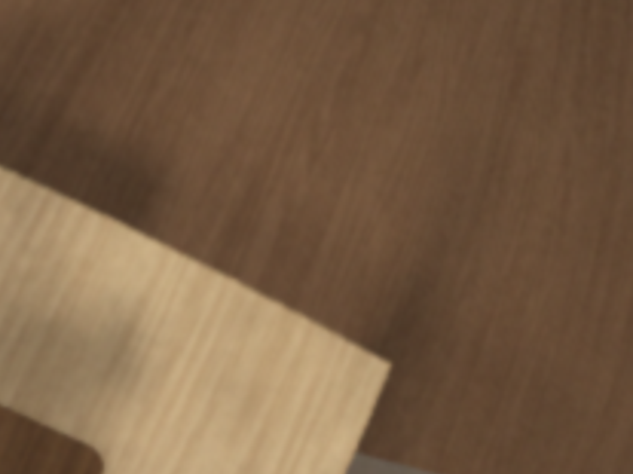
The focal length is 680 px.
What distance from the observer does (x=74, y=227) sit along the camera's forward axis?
26.2 cm

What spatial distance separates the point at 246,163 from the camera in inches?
44.67

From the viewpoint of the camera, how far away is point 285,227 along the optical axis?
1.140 meters

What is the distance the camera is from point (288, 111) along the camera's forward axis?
3.891 ft

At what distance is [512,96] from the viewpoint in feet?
4.605

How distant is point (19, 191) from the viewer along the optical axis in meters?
0.256
